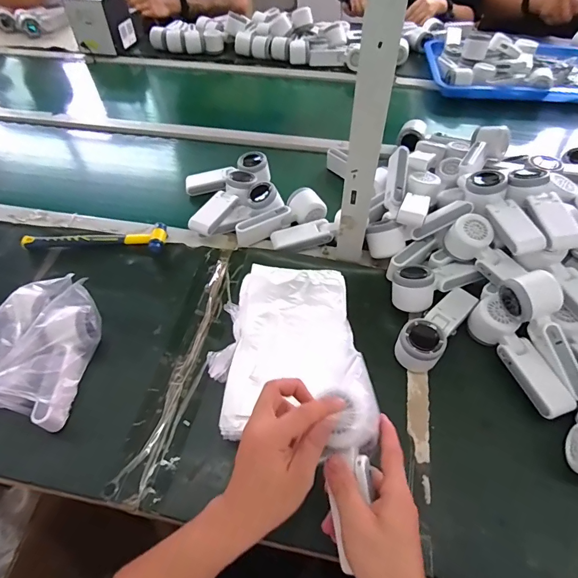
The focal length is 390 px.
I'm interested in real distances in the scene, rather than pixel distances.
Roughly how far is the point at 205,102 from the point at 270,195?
1.309 meters

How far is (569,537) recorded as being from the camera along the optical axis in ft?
1.413

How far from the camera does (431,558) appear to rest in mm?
417

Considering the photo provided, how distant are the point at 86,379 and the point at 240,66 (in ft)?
3.252

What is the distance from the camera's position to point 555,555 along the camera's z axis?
42.2 centimetres

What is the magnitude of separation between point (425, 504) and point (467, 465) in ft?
0.237

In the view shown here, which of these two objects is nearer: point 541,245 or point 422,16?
point 541,245

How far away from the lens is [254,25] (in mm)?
1198

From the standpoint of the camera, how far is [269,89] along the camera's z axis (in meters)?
1.995

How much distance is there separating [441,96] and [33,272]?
1.017 meters

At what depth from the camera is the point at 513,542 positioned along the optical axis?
429 mm

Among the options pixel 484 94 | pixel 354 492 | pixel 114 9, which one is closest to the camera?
pixel 354 492

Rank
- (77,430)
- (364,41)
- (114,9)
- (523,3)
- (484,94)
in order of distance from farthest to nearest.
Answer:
(523,3)
(114,9)
(484,94)
(77,430)
(364,41)

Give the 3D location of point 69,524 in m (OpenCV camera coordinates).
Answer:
(-0.325, 0.349, 0.585)

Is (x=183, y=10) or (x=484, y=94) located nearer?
(x=484, y=94)

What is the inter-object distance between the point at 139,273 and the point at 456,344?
510 millimetres

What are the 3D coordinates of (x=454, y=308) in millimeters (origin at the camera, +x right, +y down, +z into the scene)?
(236, 28, 563)

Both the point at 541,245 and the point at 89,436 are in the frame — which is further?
the point at 89,436

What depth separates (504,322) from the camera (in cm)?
53.5

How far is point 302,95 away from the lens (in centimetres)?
210.4

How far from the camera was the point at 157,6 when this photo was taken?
1.316 meters

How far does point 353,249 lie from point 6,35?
1.455 meters

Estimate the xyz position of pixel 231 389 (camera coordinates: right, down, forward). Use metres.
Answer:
(-0.070, 0.123, 0.481)
